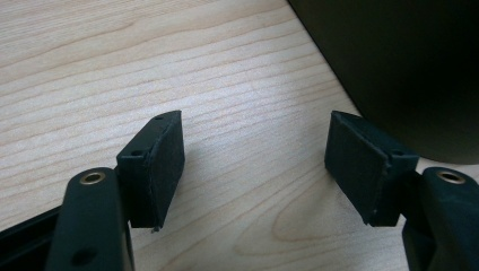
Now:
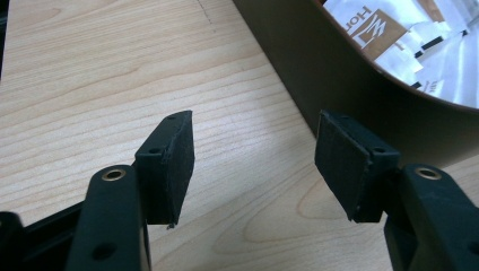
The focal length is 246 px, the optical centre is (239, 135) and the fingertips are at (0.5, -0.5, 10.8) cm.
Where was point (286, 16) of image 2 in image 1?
out of view
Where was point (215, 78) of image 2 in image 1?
[230, 36]
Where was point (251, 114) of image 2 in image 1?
[276, 81]
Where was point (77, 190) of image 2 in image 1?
[60, 173]
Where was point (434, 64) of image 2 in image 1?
out of view
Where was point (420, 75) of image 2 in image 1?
out of view
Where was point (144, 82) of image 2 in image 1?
[141, 41]
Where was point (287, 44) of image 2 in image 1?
out of view
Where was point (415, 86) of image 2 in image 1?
out of view
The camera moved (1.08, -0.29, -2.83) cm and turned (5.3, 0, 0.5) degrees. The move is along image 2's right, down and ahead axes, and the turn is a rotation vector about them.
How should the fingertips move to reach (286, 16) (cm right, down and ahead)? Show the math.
Same point in image 1: out of view, so can't triangulate
Depth ≈ 13.3 cm
Right of the camera = (x - centre x) * depth / focal length = (286 - 239) * 13.3 / 246 = 2.5 cm
Down from the camera = (y - centre y) * depth / focal length = (16 - 135) * 13.3 / 246 = -6.4 cm
Offset = (right, down, depth) - fingertips = (2.5, -6.4, 13.3) - (0.5, -0.5, 10.8) = (2.0, -5.9, 2.5) cm
If I closed now, would that point be between the fingertips? no
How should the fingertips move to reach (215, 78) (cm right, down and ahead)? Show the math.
Same point in image 1: (230, 36)
Lens distortion: small
Corrected for the turn = (230, 36) rotated by (-5.3, 0, -0.5) degrees = (230, 62)
Disparity in y = 62 - 78 = -16 px
Pixels from centre = 62 - 135 = -73 px
Depth = (focal length * move down - pixels from centre * move ahead) / disparity = (246 * (-0.29) - (-73) * (-2.83)) / (-16) = (-71.34 - 206.59) / (-16) = -277.93 / (-16) = 17.4 cm
Right of the camera = (x - centre x) * depth / focal length = (215 - 239) * 17.4 / 246 = -1.7 cm
Down from the camera = (y - centre y) * depth / focal length = (78 - 135) * 17.4 / 246 = -4.0 cm
Offset = (right, down, depth) - fingertips = (-1.7, -4.0, 17.4) - (0.5, -0.5, 10.8) = (-2.2, -3.5, 6.6) cm
If I closed now, would that point be between the fingertips? no
